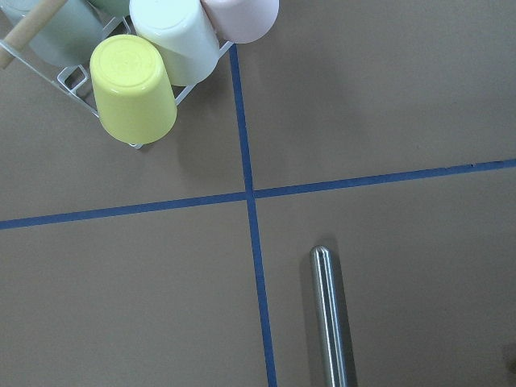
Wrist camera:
Along the camera's viewing axis, the cup at pixel (137, 108) is 12.5 inches out.
A gripper closing on the cup at pixel (137, 108) needs an opening of about 2.5 inches.
The object referred to as the cup at pixel (137, 108) is roughly 3.8 inches long.
